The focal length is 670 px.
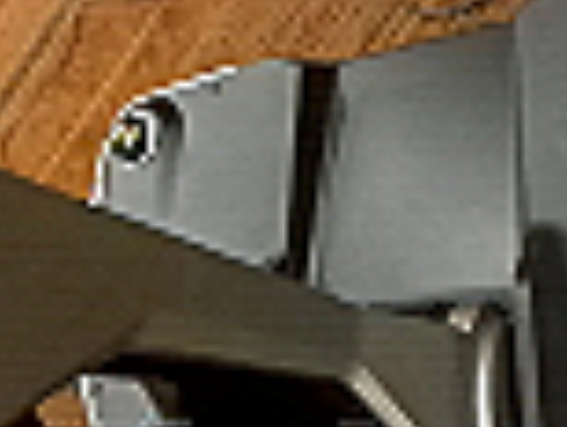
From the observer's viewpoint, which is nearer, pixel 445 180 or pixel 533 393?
pixel 533 393

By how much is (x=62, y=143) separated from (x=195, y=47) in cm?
30.2

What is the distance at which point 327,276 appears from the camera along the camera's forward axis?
526 mm

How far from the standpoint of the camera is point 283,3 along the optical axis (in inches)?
36.46

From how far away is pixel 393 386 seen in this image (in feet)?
0.948

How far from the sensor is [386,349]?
28.9cm

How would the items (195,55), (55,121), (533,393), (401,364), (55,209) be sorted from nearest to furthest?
(55,209)
(401,364)
(533,393)
(195,55)
(55,121)

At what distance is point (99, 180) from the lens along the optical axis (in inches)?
25.95

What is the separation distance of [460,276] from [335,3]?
538 millimetres

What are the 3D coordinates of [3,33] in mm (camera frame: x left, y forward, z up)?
(470, 1265, 311)

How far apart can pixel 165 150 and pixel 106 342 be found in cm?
46.4

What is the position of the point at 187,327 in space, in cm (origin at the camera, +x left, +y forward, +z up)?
(2.7, 20.5, -3.4)

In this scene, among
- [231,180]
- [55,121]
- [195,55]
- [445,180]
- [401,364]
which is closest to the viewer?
[401,364]

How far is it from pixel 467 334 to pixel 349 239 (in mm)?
204

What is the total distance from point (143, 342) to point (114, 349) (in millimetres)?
11

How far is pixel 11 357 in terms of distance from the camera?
0.162 m

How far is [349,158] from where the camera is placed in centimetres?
56.1

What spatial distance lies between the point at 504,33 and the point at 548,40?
78 mm

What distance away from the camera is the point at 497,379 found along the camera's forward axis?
0.333 meters

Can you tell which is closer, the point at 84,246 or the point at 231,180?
the point at 84,246

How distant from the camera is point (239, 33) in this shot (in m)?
0.972

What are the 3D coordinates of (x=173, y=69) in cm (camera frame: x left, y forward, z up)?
(15.8, 104.3, 21.4)

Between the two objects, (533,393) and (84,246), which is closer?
(84,246)
